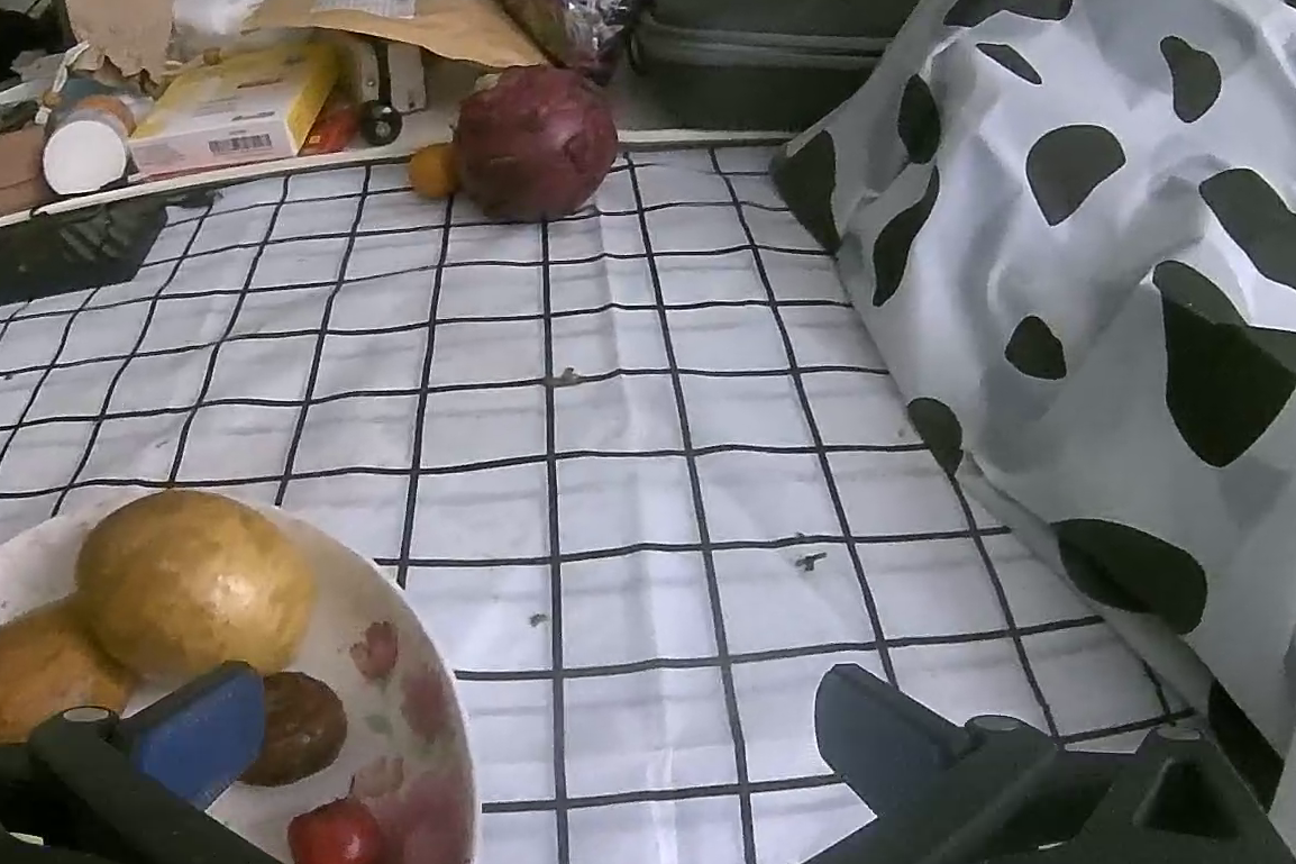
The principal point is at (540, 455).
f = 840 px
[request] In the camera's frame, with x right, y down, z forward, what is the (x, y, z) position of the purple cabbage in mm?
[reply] (-2, -135, 350)
